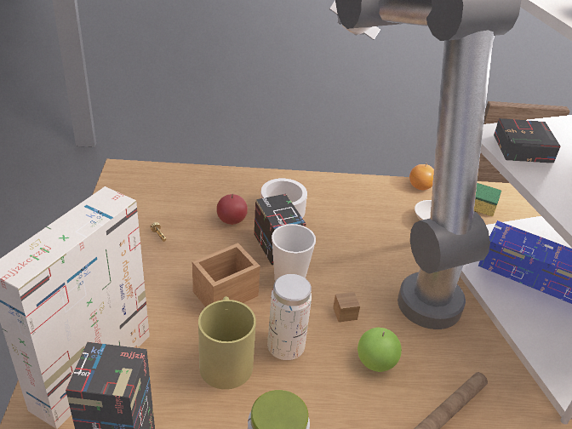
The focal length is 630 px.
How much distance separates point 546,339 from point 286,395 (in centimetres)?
52.0

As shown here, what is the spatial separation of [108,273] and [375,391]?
44.7 centimetres

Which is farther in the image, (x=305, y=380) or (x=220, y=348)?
(x=305, y=380)

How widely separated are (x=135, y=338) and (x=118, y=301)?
109 mm

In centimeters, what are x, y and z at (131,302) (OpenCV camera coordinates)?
(-23.2, 13.2, 95.2)

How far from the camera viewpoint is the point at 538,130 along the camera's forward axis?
105.7 cm

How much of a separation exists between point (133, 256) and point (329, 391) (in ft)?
1.202

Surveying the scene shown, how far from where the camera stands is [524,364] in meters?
1.045

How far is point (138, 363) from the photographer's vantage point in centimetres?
76.5

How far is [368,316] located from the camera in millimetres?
1109

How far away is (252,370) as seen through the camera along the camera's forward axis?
0.996 metres

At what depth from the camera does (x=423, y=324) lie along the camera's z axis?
3.574ft

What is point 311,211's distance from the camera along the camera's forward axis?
1.330 meters

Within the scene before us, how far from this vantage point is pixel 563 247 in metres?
1.166

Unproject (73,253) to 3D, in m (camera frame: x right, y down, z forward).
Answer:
(-0.263, 0.048, 0.788)
